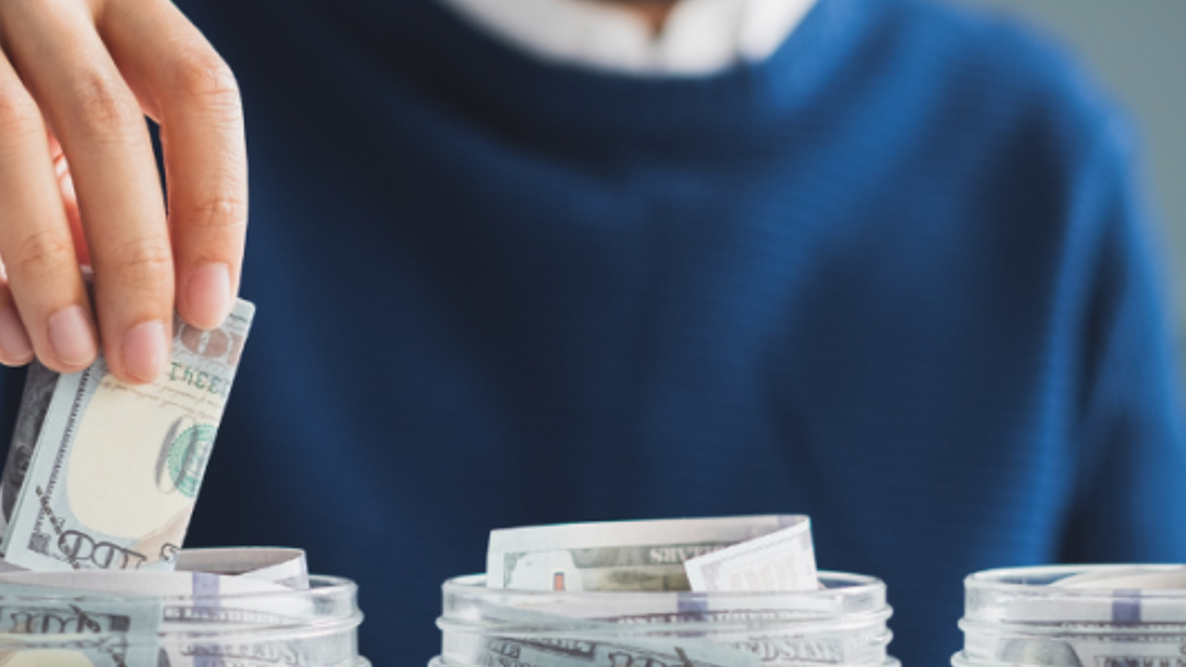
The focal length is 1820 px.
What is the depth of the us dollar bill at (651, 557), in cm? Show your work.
Endpoints: (487, 552), (814, 552)
Real size ≈ 9.7 cm
Apparent size = 814 - 487 = 327 px
Distance = focal length · real size / apparent size = 1820 · 9.7 / 327 = 54.0 cm
